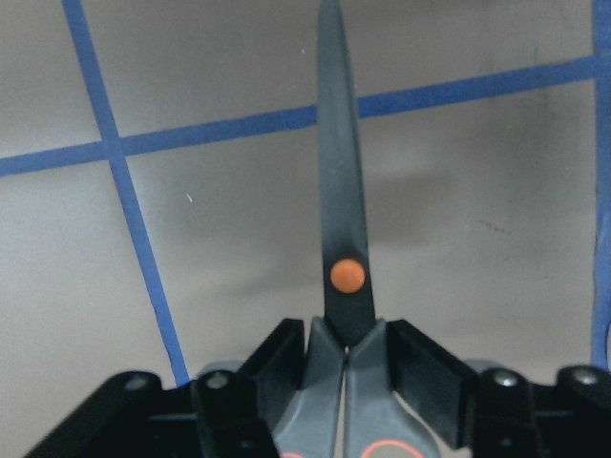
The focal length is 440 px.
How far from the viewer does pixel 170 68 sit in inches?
8.81

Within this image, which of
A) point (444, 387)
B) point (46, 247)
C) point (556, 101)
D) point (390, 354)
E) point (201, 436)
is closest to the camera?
point (201, 436)

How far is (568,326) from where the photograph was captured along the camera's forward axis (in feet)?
0.771

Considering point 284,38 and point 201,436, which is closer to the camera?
point 201,436

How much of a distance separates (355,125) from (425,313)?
0.455ft

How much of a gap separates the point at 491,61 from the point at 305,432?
0.181 metres

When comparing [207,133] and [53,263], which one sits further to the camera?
[53,263]

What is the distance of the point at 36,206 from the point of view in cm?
25.1

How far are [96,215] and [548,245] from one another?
0.799 feet

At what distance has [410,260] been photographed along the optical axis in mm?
235

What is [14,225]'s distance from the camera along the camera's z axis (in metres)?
0.255

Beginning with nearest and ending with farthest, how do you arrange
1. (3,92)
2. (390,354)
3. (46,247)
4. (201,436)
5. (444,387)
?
1. (201,436)
2. (444,387)
3. (390,354)
4. (3,92)
5. (46,247)

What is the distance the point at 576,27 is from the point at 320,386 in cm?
19.5

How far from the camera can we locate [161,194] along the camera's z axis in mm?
240

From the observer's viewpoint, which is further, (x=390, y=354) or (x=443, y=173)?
(x=443, y=173)

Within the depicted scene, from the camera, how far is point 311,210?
0.234 meters

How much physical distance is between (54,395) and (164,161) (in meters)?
0.174

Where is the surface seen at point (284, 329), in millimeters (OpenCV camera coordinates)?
(-7, 31, 133)

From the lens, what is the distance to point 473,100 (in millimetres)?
212

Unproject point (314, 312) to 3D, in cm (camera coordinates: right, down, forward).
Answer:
(0.3, 4.7, 24.8)

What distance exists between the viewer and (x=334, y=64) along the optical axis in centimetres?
13.9

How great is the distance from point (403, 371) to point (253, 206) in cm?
13.2

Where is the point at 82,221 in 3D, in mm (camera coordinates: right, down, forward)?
(-129, -3, 250)
